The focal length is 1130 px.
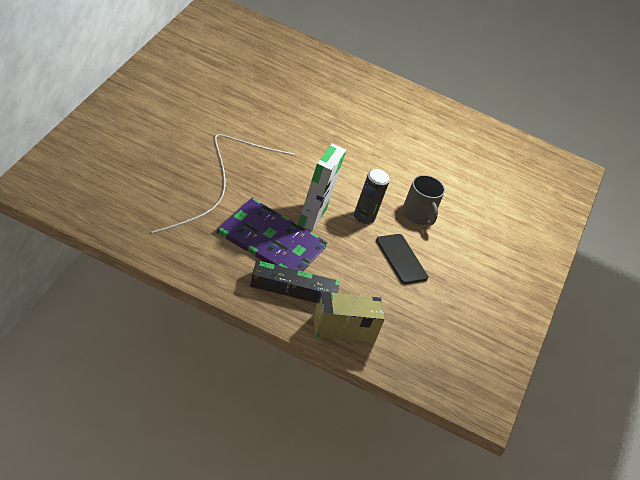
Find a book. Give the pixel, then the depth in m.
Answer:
(271, 236), 2.541 m

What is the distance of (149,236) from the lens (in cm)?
246.9

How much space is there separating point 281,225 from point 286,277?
18.8 centimetres

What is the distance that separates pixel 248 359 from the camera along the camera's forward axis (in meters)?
3.10

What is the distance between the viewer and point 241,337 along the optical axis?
10.324 feet

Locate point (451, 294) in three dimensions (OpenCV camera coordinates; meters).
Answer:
(0.299, 0.124, 2.568)

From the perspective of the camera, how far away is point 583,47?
15.547ft

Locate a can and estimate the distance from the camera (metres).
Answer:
[371,196], 2.605 metres

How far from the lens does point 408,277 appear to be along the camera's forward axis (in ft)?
8.40

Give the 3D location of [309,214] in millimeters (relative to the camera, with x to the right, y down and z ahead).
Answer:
(-24, -58, 2580)

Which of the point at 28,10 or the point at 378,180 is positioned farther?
the point at 378,180

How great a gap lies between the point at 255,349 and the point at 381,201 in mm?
711

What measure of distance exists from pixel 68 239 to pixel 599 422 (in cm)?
165.9

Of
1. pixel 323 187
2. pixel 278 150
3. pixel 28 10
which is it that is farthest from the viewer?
pixel 278 150

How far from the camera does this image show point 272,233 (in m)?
2.55

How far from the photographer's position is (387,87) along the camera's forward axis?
3093 millimetres

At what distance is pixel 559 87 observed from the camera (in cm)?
447.0

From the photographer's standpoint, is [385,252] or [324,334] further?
[385,252]

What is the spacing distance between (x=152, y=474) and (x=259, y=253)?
668 mm
